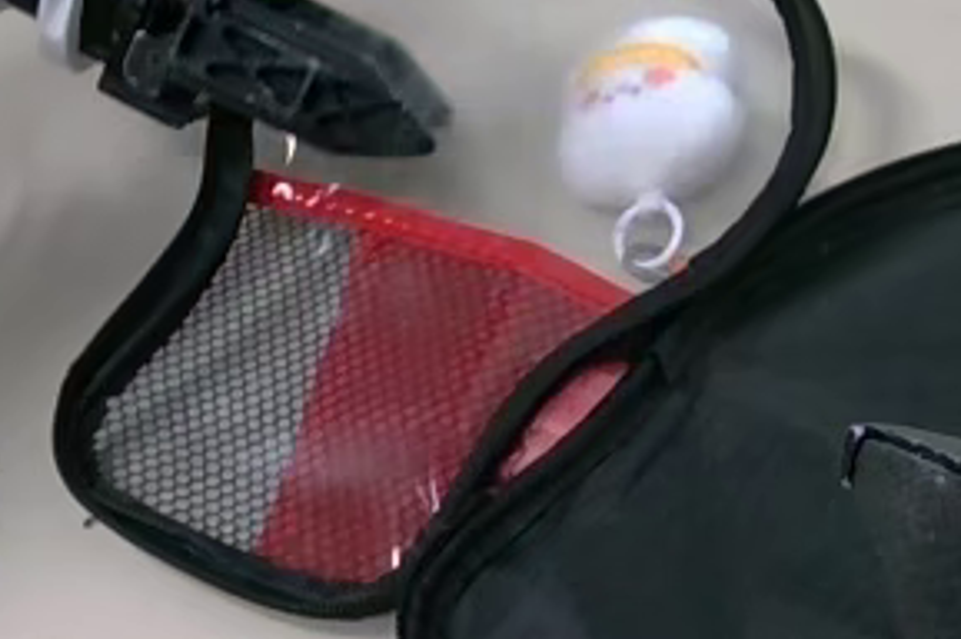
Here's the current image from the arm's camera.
Give your best guess for how wide the small white plush charm is.
=> ~52 mm.
How far away does the small white plush charm sit from the point where this was shot?
=> ~391 mm.
